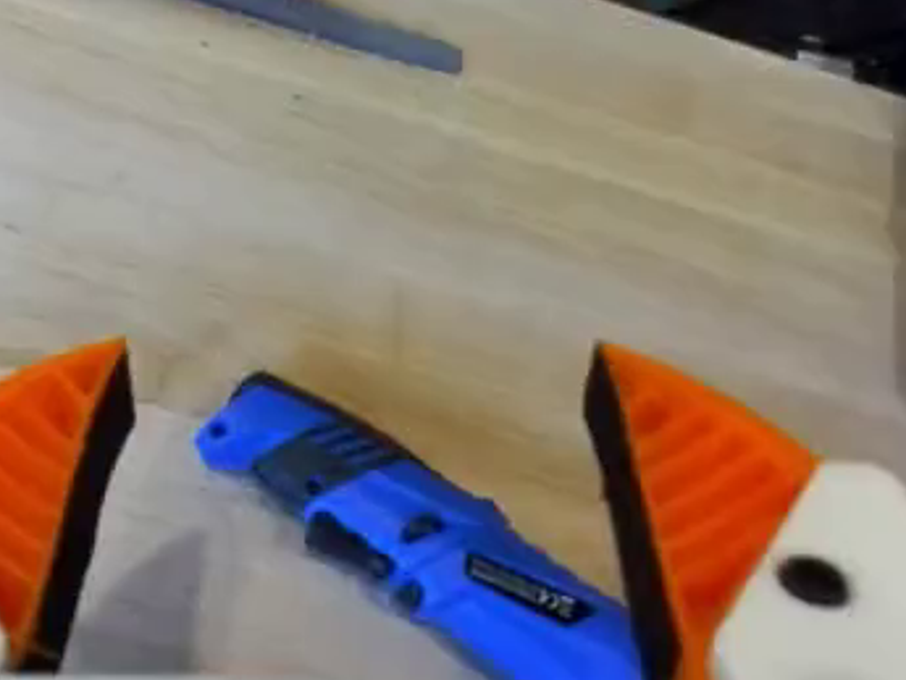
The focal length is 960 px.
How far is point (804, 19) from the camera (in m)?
2.054
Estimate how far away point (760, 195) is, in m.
0.531
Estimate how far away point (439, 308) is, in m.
0.451
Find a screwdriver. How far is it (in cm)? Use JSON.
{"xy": [434, 550], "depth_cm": 35.8}
